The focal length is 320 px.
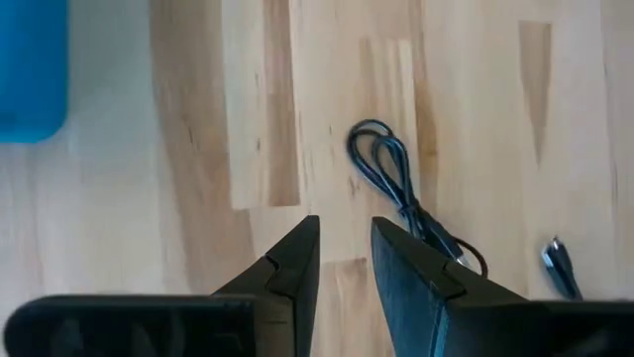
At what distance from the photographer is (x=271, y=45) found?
0.729ft

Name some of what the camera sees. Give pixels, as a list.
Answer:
- black cable (397, 193)

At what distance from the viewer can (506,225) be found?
0.260m

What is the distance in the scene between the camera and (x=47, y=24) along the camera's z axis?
17.1 centimetres

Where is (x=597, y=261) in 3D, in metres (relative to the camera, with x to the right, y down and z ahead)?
(0.245, 0.070, 0.279)

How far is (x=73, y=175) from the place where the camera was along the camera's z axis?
193mm

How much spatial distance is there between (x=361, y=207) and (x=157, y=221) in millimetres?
137

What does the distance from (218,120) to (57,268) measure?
0.430ft

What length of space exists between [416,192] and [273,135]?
11.5 centimetres

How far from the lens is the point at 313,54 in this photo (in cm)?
22.8

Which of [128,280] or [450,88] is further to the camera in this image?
[450,88]

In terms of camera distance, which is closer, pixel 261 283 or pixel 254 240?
pixel 261 283

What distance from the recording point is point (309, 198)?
0.225 m

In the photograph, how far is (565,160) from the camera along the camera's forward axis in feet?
0.902

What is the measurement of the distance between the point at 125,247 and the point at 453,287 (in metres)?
0.202

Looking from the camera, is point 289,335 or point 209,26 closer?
point 289,335

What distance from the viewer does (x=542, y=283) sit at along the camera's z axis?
10.47 inches

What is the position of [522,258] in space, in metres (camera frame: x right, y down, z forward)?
(0.168, 0.064, 0.263)
